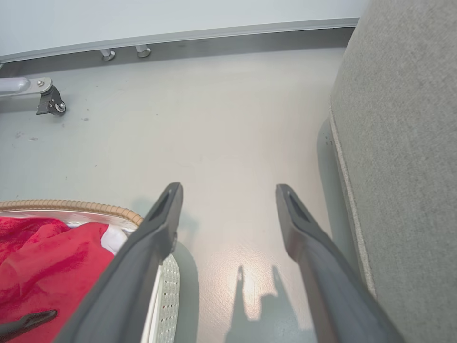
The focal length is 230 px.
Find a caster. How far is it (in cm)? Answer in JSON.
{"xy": [51, 102], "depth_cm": 51.5}
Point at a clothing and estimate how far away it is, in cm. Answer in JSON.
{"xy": [34, 257], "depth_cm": 23.5}
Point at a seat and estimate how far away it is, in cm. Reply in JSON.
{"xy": [439, 142], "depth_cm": 13.7}
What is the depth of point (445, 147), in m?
0.133
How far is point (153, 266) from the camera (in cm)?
7.6
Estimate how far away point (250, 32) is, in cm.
50.3
